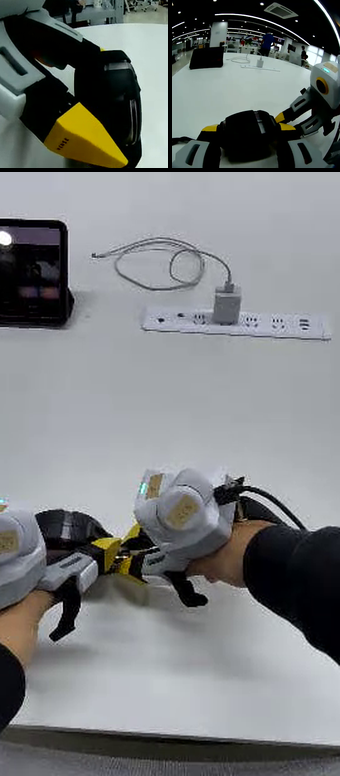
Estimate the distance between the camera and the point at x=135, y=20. 119.4 inches.
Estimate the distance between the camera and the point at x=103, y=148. 3.0 inches.
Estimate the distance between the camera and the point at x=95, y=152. 3.0 inches.
